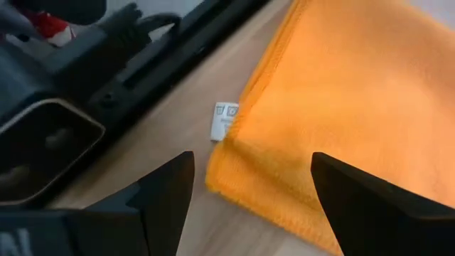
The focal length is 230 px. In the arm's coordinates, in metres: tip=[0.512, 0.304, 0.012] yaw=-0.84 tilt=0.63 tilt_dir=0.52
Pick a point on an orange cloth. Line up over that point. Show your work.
Orange cloth: pixel (348, 97)
Where the gripper would land: (244, 169)
Gap right in the image ≈ 0.063 m
Gap up in the image ≈ 0.044 m
Image right, in the arm's axes = (cos(yaw), sin(yaw)) = (cos(-0.84), sin(-0.84)) = (0.667, -0.745)
Image up, in the arm's axes = (-sin(yaw), cos(yaw)) = (0.745, 0.667)
Move = gap right × image right + gap up × image up = 0.063 × (0.667, -0.745) + 0.044 × (0.745, 0.667) = (0.075, -0.018) m
New position = tip + move = (0.512, 0.304) + (0.075, -0.018) = (0.587, 0.286) m
Distance to move = √(0.075² + (-0.018)²) = 0.077 m
Lined up already (within 0.02 m)? 0.077 ≥ 0.02, so no
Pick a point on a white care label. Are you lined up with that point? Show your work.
White care label: pixel (226, 109)
Where the gripper would land: (244, 169)
Gap right in the image ≈ -0.010 m
Gap up in the image ≈ 0.032 m
Image right, in the arm's axes = (cos(yaw), sin(yaw)) = (cos(-0.84), sin(-0.84)) = (0.667, -0.745)
Image up, in the arm's axes = (-sin(yaw), cos(yaw)) = (0.745, 0.667)
Move = gap right × image right + gap up × image up = -0.010 × (0.667, -0.745) + 0.032 × (0.745, 0.667) = (0.017, 0.029) m
New position = tip + move = (0.512, 0.304) + (0.017, 0.029) = (0.529, 0.333) m
Distance to move = √(0.017² + 0.029²) = 0.034 m
Lined up (within 0.02 m)? 0.034 ≥ 0.02, so no
